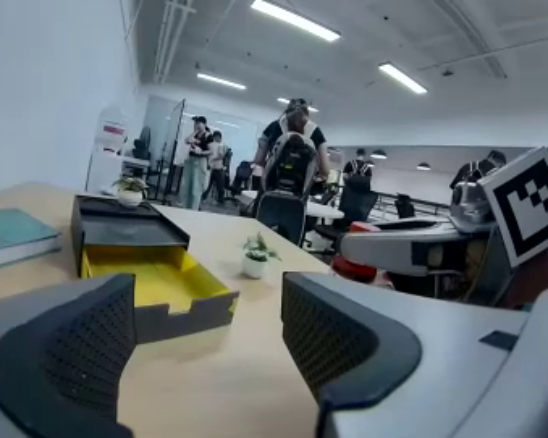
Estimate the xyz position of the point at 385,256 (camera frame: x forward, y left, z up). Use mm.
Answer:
(208, -92, -33)

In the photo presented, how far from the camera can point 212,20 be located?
11.423 ft

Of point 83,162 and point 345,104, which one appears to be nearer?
point 83,162

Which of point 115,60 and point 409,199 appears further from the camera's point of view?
point 409,199

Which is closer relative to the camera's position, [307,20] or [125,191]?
[125,191]

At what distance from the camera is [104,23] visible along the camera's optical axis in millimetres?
1052

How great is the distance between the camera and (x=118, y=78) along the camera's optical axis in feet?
6.965

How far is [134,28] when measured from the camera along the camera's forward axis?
2151 mm

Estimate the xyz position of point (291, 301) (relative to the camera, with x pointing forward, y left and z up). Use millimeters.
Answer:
(104, -8, -34)

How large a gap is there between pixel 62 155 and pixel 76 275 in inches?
49.06

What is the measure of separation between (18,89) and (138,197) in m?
0.625

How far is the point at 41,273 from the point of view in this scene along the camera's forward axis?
0.286m

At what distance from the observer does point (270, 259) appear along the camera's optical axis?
0.709 meters

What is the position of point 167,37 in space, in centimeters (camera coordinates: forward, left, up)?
(278.5, 153.9, 274.0)

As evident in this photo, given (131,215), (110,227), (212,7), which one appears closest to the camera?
(110,227)

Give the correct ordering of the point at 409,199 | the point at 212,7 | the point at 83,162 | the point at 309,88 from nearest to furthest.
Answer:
the point at 83,162 < the point at 212,7 < the point at 409,199 < the point at 309,88

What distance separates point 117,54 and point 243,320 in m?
2.617

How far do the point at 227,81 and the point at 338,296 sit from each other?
5722 millimetres

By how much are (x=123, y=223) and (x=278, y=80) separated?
6213 millimetres

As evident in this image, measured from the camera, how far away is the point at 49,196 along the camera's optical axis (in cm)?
60.3

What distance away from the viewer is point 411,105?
580.0 cm

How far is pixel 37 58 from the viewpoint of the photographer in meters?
0.492

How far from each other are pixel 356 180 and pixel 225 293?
3200 mm
